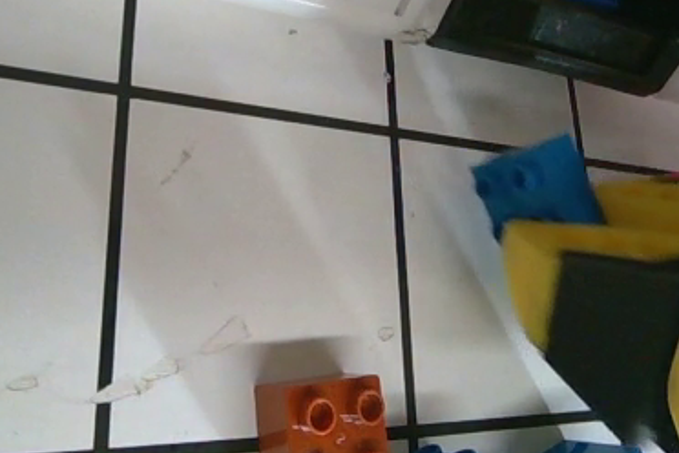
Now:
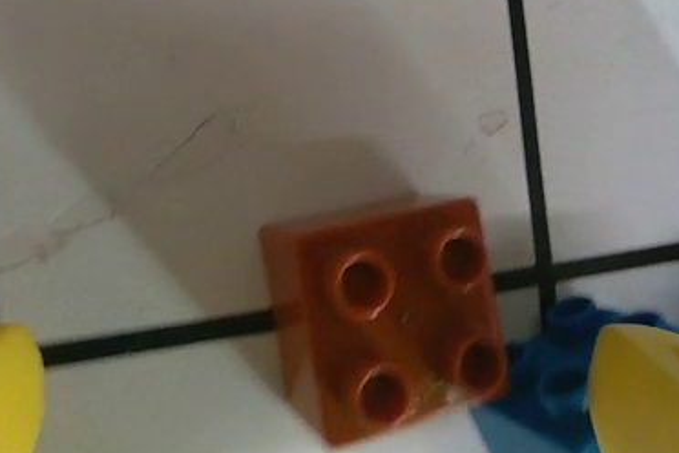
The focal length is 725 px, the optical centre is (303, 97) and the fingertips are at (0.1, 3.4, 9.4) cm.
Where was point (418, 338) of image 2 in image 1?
[346, 452]
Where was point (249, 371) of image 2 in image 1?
out of view
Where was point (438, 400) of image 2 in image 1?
out of view
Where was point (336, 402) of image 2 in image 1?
out of view
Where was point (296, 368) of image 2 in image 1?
out of view
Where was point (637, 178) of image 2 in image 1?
[468, 375]
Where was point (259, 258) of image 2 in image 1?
[253, 405]
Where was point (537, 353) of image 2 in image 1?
out of view
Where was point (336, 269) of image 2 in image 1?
[308, 406]
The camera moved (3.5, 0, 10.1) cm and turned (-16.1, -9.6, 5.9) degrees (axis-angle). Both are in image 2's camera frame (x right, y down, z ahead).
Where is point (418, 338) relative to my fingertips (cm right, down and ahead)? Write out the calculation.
Match in image 1: (346, 452)
Lens distortion: small
With the camera's turn undone = (346, 452) rotated by (16.1, 9.6, -5.9) degrees = (486, 219)
Disparity in y = 219 - 338 = -119 px
Pixels from centre = 219 - 97 = 122 px
Depth = (focal length * move down - pixels from centre * move ahead) / disparity = (725 * 0 - 122 * 10.1) / (-119) = (0 - 1232.2) / (-119) = -1232.2 / (-119) = 10.4 cm
Right of the camera = (x - centre x) * depth / focal length = (418 - 303) * 10.4 / 725 = 1.6 cm
Down from the camera = (y - centre y) * depth / focal length = (338 - 97) * 10.4 / 725 = 3.5 cm
From the fingertips = (right, down, depth) - fingertips = (1.6, 3.5, 10.4) - (0.1, 3.4, 9.4) = (1.5, 0.1, 1.0) cm
Between the fingers? maybe
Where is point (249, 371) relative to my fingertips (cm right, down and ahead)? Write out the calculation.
Match in image 1: out of view, so can't triangulate
Depth by eye ~ 11.9 cm
Right of the camera = (x - centre x) * depth / focal length = (249 - 303) * 11.9 / 725 = -0.9 cm
Down from the camera = (y - centre y) * depth / focal length = (371 - 97) * 11.9 / 725 = 4.5 cm
From the fingertips = (right, down, depth) - fingertips = (-0.9, 4.5, 11.9) - (0.1, 3.4, 9.4) = (-1.0, 1.1, 2.5) cm
Between the fingers? no
